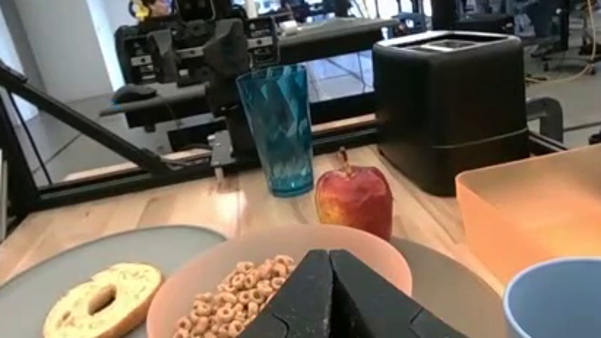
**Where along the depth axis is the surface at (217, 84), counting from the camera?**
The camera is 0.655 metres from the surface at (217, 84).

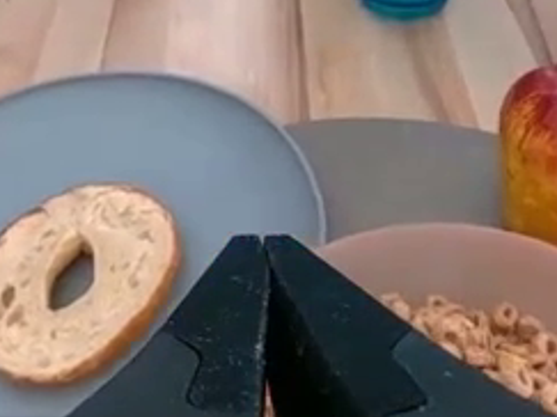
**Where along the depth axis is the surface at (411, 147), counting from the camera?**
The camera is 0.422 metres from the surface at (411, 147).

